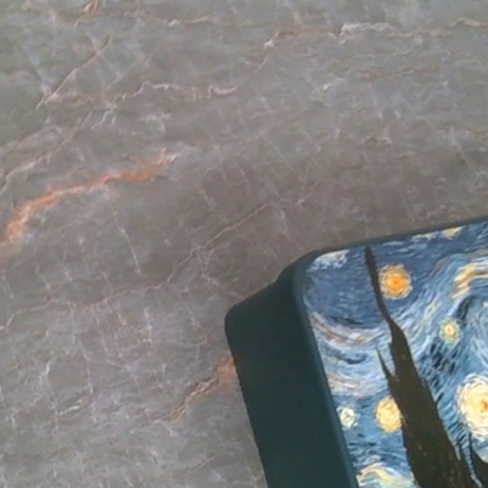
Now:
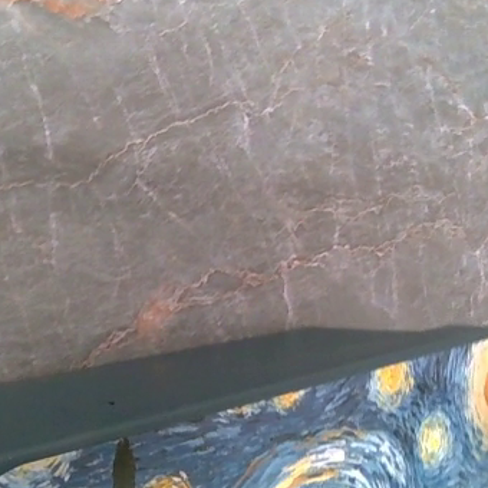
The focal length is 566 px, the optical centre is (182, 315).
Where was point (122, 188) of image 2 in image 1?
[192, 282]
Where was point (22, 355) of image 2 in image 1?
[136, 405]
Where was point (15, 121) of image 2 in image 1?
[113, 254]
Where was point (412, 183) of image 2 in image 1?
hidden
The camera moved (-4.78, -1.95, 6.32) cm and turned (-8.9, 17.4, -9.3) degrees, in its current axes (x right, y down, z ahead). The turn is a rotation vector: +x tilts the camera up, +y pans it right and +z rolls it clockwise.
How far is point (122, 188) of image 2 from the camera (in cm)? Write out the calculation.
Same point in image 1: (192, 282)
Lens distortion: small
Without the rotation = (192, 282) rotated by (8.9, -17.4, 9.3) degrees = (27, 176)
Parallax in x = 27 - 122 = -95 px
Pixels from centre = 27 - 182 = -155 px
Depth = (focal length · move right - pixels from centre · move ahead) / parallax = (566 · (-4.78) - (-155) · 6.32) / (-95) = (-2705.48 - (-979.6)) / (-95) = -1725.88 / (-95) = 18.2 cm
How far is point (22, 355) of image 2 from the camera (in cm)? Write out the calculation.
Same point in image 1: (136, 405)
Lens distortion: small
Without the rotation = (136, 405) rotated by (8.9, -17.4, 9.3) degrees = (-53, 296)
Parallax in x = -53 - 22 = -75 px
Pixels from centre = -53 - 182 = -235 px
Depth = (focal length · move right - pixels from centre · move ahead) / parallax = (566 · (-4.78) - (-235) · 6.32) / (-75) = (-2705.48 - (-1485.2)) / (-75) = -1220.28 / (-75) = 16.3 cm
